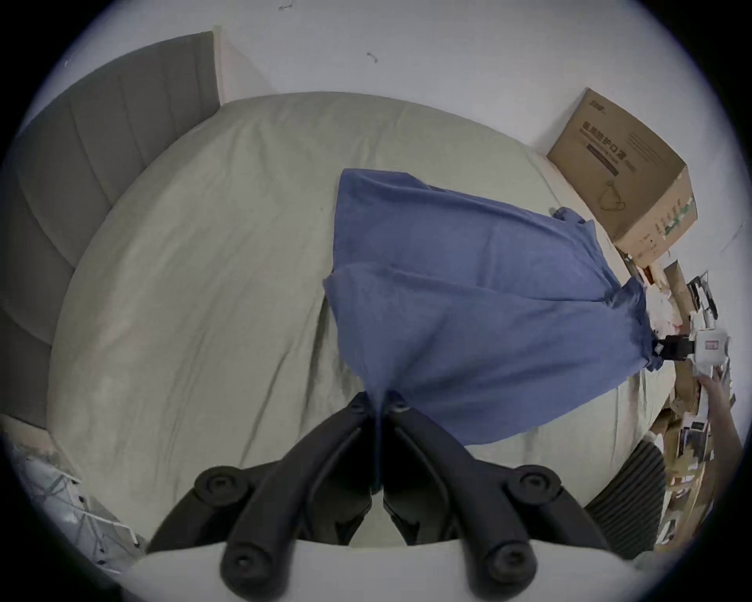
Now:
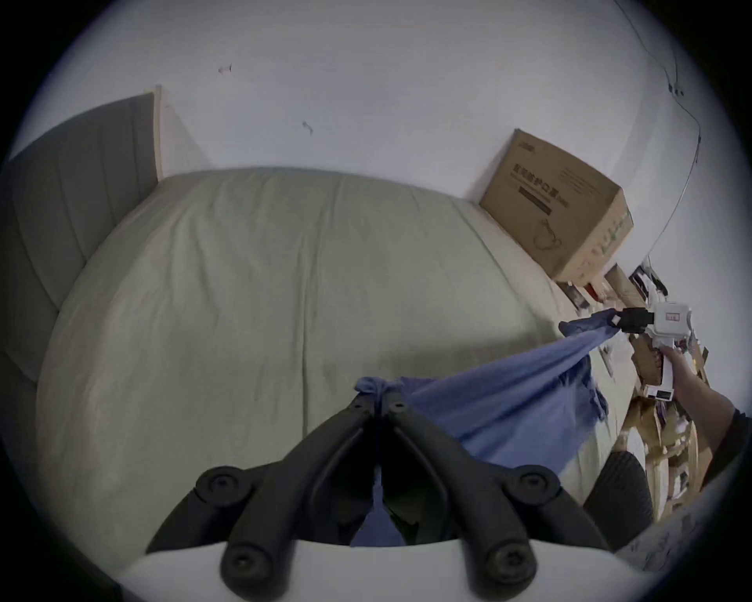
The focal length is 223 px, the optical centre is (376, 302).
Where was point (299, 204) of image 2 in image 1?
[361, 117]
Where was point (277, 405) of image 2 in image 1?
[312, 249]
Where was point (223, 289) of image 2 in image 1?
[281, 165]
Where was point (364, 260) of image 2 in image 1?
[422, 160]
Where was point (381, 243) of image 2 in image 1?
[441, 152]
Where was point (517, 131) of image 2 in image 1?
[588, 89]
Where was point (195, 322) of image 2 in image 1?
[249, 187]
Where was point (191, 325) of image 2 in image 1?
[245, 189]
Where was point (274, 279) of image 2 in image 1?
[332, 160]
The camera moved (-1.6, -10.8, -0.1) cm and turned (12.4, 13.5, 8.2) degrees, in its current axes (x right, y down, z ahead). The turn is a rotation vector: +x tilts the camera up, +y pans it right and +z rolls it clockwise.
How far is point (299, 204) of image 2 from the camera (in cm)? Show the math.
In image 1: (361, 117)
Lens distortion: too large to triangulate
Depth by eye: about 50.9 cm
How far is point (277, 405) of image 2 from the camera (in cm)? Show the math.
In image 1: (312, 249)
Lens distortion: too large to triangulate
Depth by eye: about 21.0 cm
